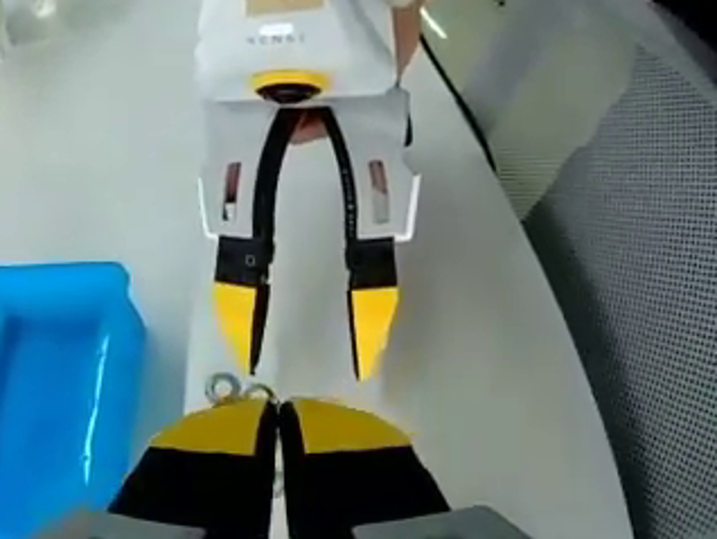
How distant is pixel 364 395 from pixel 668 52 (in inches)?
10.97

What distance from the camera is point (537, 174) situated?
13.86 inches

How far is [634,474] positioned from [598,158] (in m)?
0.205

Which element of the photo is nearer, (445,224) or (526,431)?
(526,431)

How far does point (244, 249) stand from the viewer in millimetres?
208

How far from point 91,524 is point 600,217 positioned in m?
0.319

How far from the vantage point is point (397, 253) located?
0.305 metres

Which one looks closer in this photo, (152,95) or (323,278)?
(323,278)

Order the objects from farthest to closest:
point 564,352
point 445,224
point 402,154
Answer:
point 445,224 > point 564,352 > point 402,154

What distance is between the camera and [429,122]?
38.7 centimetres

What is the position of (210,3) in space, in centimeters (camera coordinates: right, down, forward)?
(-4.7, -8.8, 13.4)

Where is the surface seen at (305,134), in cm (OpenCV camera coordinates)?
(-2.6, -6.7, 22.7)

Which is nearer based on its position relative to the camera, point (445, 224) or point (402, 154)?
point (402, 154)

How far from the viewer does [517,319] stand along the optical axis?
276 millimetres

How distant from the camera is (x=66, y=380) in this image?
23.8 centimetres

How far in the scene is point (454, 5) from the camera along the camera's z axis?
7.653 feet

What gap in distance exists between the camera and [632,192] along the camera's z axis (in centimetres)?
26.9

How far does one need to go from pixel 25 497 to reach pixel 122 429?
7.5 cm

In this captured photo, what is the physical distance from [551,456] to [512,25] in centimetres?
32.1

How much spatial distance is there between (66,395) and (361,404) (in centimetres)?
16.7

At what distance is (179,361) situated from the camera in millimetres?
255

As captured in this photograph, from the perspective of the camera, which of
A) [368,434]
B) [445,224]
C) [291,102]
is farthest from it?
[445,224]

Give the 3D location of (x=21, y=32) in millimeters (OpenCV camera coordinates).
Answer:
(-536, -366, 550)
